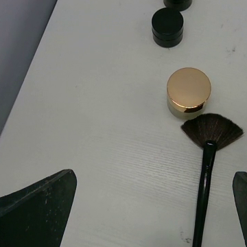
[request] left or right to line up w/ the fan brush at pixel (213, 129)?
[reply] right
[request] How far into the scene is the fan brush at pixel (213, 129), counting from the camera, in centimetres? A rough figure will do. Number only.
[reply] 35
